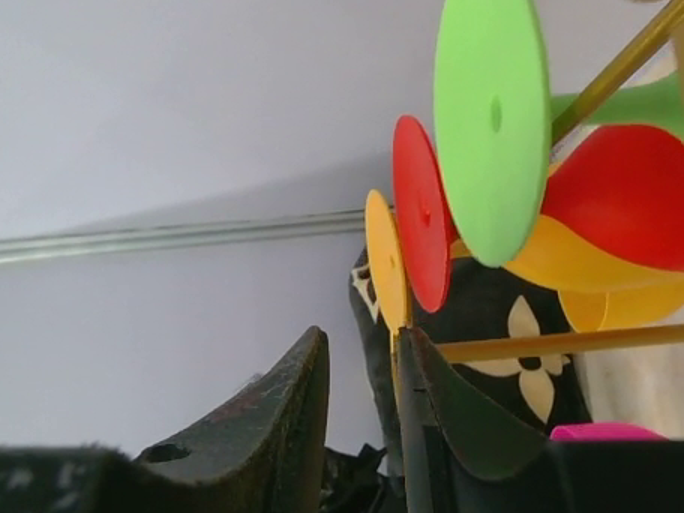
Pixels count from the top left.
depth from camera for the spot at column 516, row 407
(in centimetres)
roughly 76.3 cm
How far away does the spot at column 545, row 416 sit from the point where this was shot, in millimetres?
roughly 760 mm
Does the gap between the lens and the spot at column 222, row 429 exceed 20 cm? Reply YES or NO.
NO
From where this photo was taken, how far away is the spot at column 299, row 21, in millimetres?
roughly 498 mm
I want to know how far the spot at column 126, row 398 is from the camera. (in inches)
roughly 38.3 in
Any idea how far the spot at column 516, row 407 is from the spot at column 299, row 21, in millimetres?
roughly 547 mm
